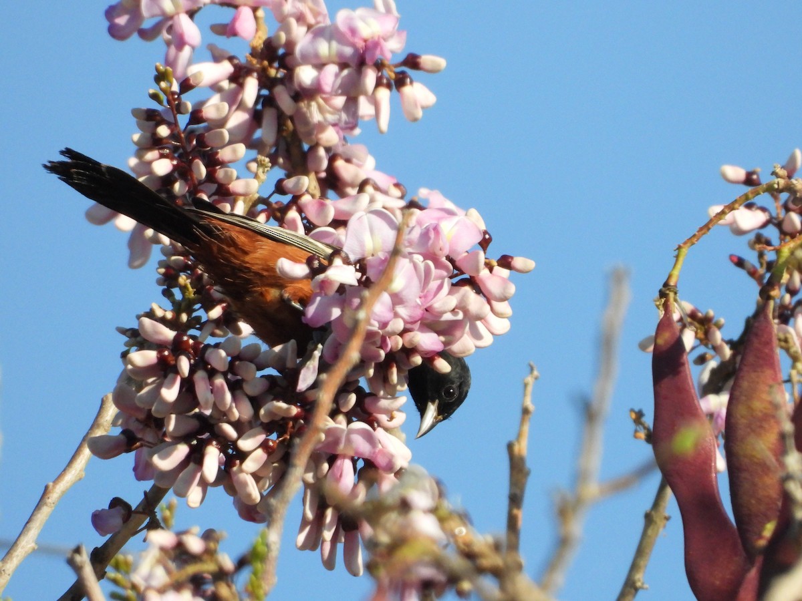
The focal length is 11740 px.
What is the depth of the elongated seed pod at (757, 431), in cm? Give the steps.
Edges: (750, 324), (755, 554)
Actual span ~ 8.2 cm
Span in the image = sqrt((755 - 750)**2 + (554 - 324)**2) = 230 px
Depth = focal length * actual span / span in the image = 11740 * 8.2 / 230 = 418.6 cm
